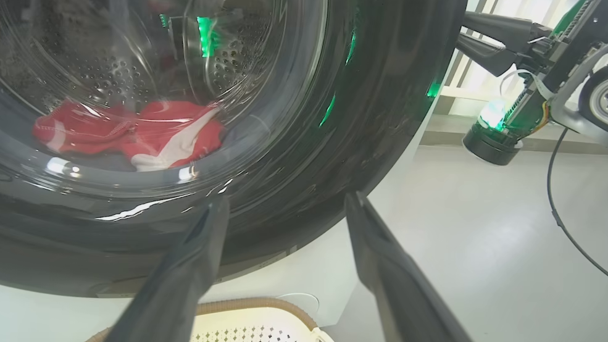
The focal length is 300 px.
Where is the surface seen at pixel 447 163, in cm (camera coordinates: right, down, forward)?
(62.7, -3.0, 133.7)

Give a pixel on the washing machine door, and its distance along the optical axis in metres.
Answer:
(372, 92), 0.254 metres

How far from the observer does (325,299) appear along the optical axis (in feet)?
1.56

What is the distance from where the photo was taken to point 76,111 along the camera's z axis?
11.65 inches

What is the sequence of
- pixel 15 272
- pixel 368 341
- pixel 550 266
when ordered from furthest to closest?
1. pixel 550 266
2. pixel 368 341
3. pixel 15 272

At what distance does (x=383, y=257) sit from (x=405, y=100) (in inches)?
8.19

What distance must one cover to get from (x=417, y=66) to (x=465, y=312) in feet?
2.05

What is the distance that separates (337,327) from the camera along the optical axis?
0.56 m

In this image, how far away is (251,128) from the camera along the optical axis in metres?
0.31

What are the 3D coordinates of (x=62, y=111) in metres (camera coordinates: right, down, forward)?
(-0.249, -0.062, 0.290)

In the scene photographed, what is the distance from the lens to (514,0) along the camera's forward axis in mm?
1367

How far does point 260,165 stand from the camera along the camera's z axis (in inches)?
11.83

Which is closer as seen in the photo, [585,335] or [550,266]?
[585,335]

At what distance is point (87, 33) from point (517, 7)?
5.717 feet

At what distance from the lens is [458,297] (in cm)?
68.9

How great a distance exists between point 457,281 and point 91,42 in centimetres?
83.7

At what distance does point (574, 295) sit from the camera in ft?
2.51
